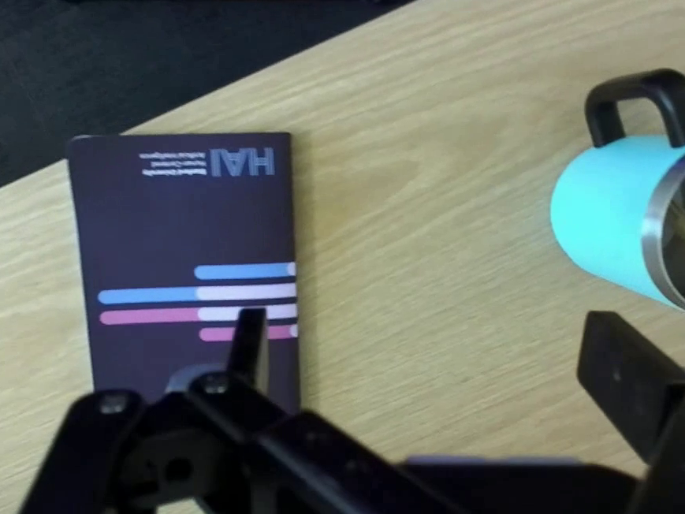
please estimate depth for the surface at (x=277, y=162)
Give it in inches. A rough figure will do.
about 14 inches

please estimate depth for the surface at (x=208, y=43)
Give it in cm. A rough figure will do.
about 110 centimetres

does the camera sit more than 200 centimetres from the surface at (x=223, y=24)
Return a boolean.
false

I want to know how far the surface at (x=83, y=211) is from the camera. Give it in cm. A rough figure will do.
about 35 centimetres

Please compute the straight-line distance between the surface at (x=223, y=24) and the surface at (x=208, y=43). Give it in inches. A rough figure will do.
about 2 inches

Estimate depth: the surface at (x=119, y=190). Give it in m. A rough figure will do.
about 0.35 metres

